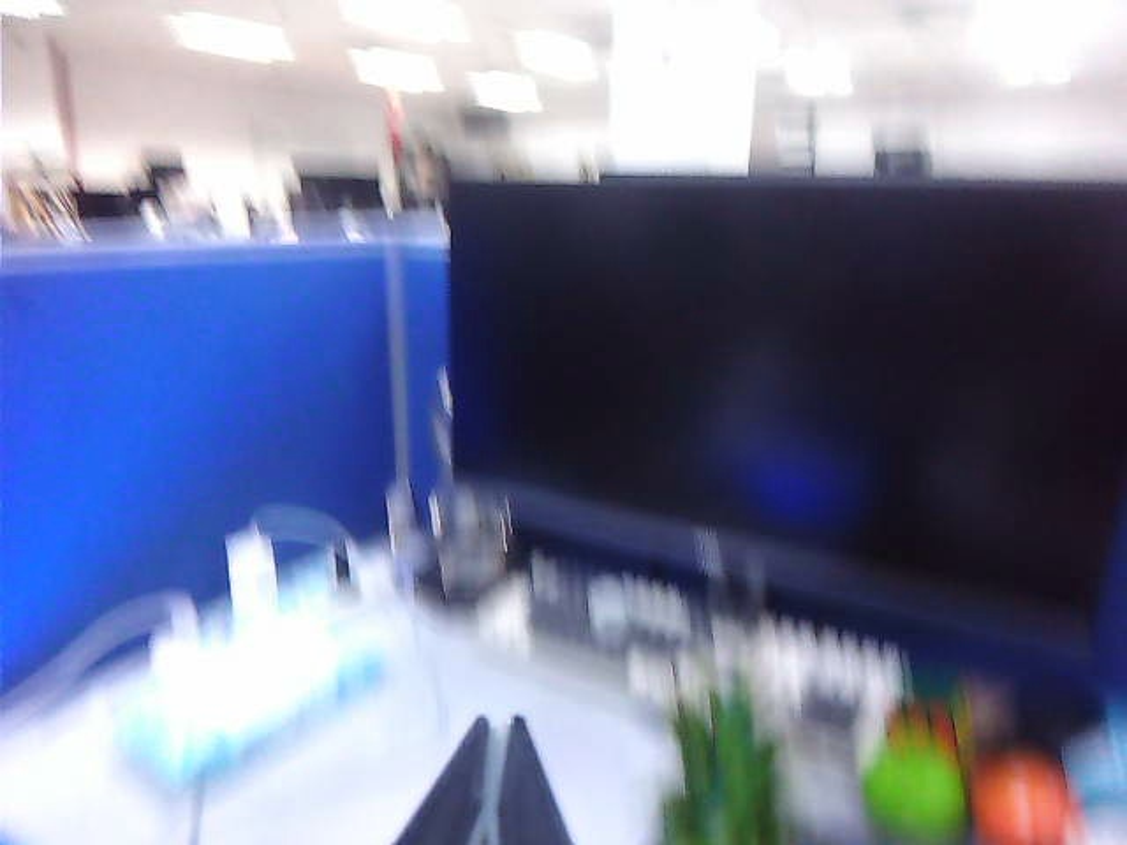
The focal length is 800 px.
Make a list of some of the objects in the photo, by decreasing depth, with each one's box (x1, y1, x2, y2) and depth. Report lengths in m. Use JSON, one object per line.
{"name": "blue partition panel", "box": [403, 245, 449, 503], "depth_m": 1.098}
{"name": "white bottle", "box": [225, 525, 278, 627], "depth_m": 0.912}
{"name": "blue partition panel", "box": [0, 245, 394, 688], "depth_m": 0.851}
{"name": "large black monitor", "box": [451, 180, 1127, 639], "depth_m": 0.637}
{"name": "green ball", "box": [865, 745, 967, 845], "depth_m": 0.625}
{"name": "orange ball", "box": [972, 752, 1076, 845], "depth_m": 0.594}
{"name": "green plant", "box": [662, 683, 785, 845], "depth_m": 0.441}

